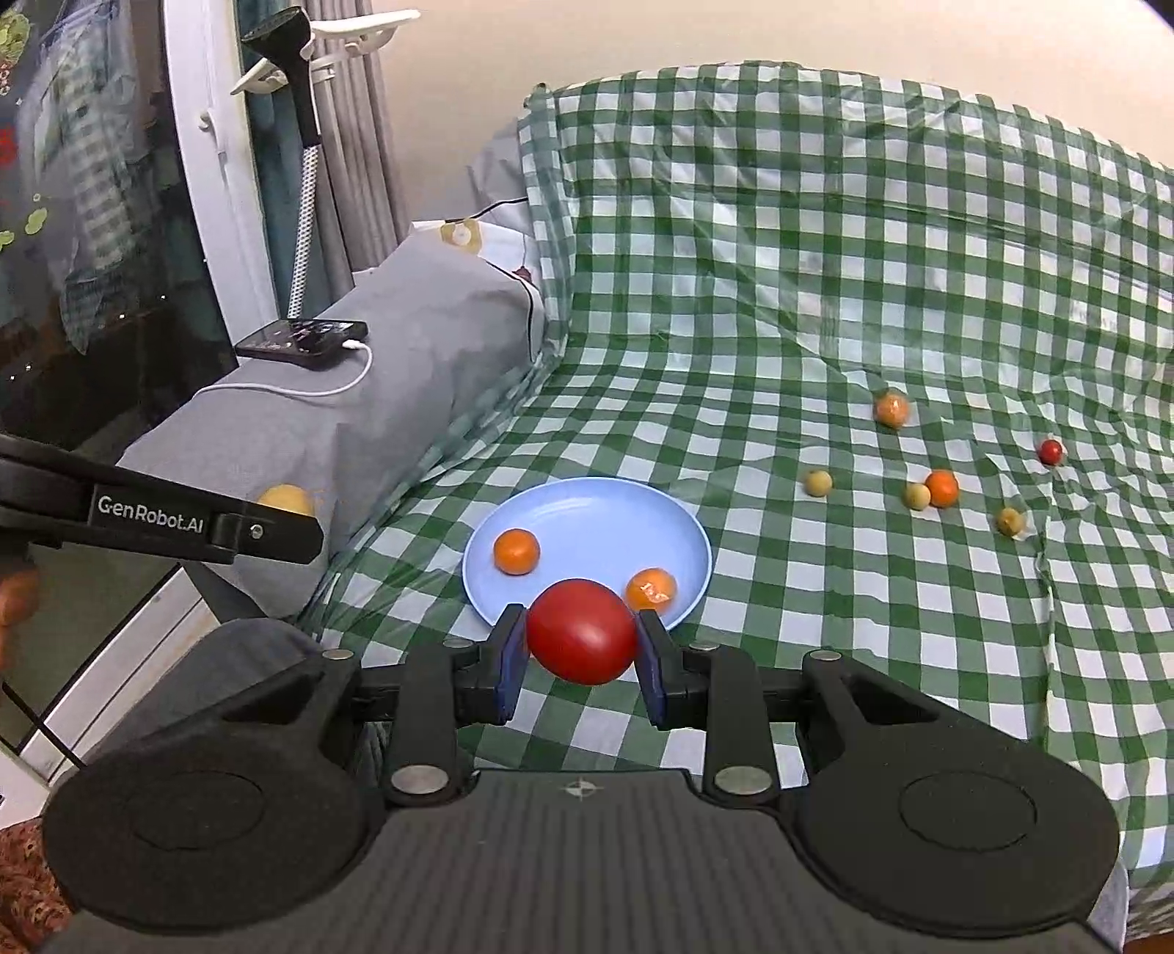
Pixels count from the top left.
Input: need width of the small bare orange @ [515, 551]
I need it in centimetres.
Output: About 3.8 cm across.
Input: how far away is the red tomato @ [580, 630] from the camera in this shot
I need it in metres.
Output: Looks like 0.127 m.
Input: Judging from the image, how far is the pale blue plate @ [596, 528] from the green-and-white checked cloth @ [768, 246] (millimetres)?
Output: About 473 mm, straight-line.
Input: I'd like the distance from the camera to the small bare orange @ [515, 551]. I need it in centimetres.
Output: Its depth is about 43.8 cm.
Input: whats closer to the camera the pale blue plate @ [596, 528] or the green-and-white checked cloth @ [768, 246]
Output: That would be the pale blue plate.
